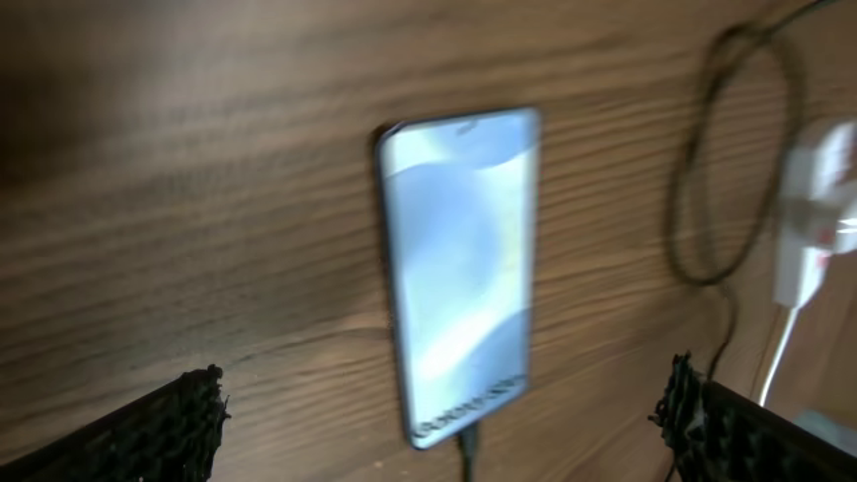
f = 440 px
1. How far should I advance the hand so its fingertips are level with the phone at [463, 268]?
Approximately 9.6 cm
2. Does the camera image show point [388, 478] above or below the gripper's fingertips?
Below
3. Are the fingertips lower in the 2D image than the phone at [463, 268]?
Yes
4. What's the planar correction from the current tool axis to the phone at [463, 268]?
1.6 cm to the right, 2.3 cm down
